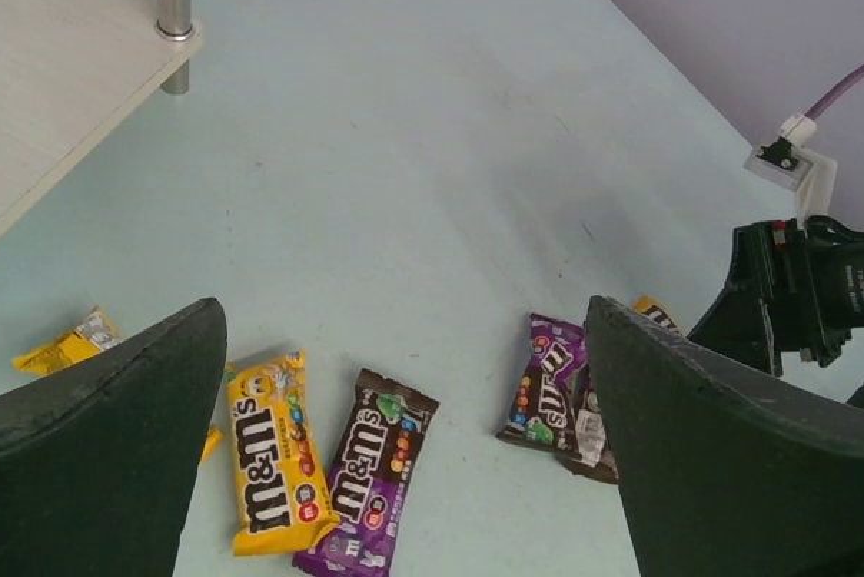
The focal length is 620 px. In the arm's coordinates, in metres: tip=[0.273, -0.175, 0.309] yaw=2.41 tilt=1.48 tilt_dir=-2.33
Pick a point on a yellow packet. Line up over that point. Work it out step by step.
Yellow packet: at (288, 516)
Going straight down, the gripper lands at: (279, 515)
Error right in the picture ≈ 0.006 m
Error up in the picture ≈ 0.000 m
Picture right, in the arm's axes = (cos(yaw), sin(yaw)) = (cos(2.41), sin(2.41)) = (-0.744, 0.668)
Picture up, in the arm's axes = (-sin(yaw), cos(yaw)) = (-0.668, -0.744)
Move = error right × picture right + error up × picture up = 0.006 × (-0.744, 0.668) + 0.000 × (-0.668, -0.744) = (-0.004, 0.004) m
Target = tip + move = (0.273, -0.175) + (-0.004, 0.004) = (0.269, -0.171) m
Distance to move = √((-0.004)² + 0.004²) = 0.006 m
Lined up before the move (within 0.02 m)? 0.006 < 0.02, so yes
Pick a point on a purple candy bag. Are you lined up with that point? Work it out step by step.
Purple candy bag: at (392, 413)
Going straight down, the gripper lands at: (279, 515)
Error right in the picture ≈ 0.072 m
Error up in the picture ≈ 0.071 m
Picture right, in the arm's axes = (cos(yaw), sin(yaw)) = (cos(2.41), sin(2.41)) = (-0.744, 0.668)
Picture up, in the arm's axes = (-sin(yaw), cos(yaw)) = (-0.668, -0.744)
Move = error right × picture right + error up × picture up = 0.072 × (-0.744, 0.668) + 0.071 × (-0.668, -0.744) = (-0.101, -0.005) m
Target = tip + move = (0.273, -0.175) + (-0.101, -0.005) = (0.172, -0.180) m
Distance to move = √((-0.101)² + (-0.005)²) = 0.101 m
Lined up (within 0.02 m)? 0.101 ≥ 0.02, so no
